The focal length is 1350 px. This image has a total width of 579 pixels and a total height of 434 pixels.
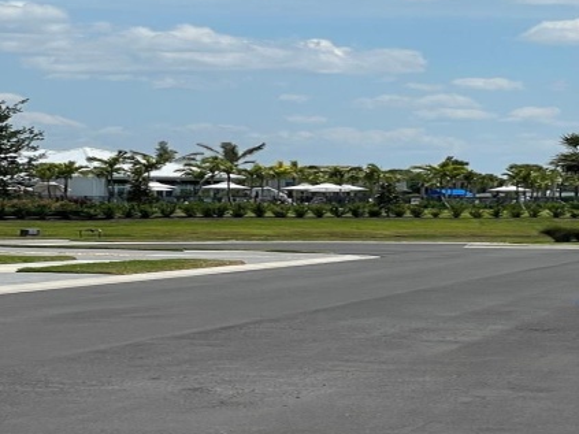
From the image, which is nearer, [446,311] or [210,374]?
[210,374]

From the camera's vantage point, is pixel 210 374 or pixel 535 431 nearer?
pixel 535 431

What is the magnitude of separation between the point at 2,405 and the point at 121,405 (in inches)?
35.7

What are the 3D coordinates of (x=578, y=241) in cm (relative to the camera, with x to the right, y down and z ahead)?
(1078, 92, 5038)

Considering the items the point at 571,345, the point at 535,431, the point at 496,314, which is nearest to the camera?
the point at 535,431

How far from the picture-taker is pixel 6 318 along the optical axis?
716 inches

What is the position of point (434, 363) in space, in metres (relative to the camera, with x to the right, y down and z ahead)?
(1.41, 1.42, 13.20)

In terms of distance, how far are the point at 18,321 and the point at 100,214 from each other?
2441 inches

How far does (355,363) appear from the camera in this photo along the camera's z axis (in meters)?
13.2

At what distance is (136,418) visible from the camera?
989 cm

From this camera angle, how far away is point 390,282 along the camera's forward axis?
1019 inches

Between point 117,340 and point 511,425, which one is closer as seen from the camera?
point 511,425

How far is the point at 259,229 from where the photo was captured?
63.3 meters

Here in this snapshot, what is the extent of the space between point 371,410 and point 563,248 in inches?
1411

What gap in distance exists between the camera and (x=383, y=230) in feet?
202

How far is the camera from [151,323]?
1728 cm

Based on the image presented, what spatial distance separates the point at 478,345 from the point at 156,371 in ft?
13.1

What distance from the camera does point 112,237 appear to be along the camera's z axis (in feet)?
176

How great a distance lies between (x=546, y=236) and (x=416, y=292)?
103 ft

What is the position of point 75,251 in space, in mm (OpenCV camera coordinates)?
(-6398, 1021, 40732)

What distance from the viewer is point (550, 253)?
4049cm

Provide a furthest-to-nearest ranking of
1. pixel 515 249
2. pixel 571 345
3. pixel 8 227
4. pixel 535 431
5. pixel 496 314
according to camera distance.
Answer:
pixel 8 227
pixel 515 249
pixel 496 314
pixel 571 345
pixel 535 431

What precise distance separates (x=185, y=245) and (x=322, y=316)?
28.7m
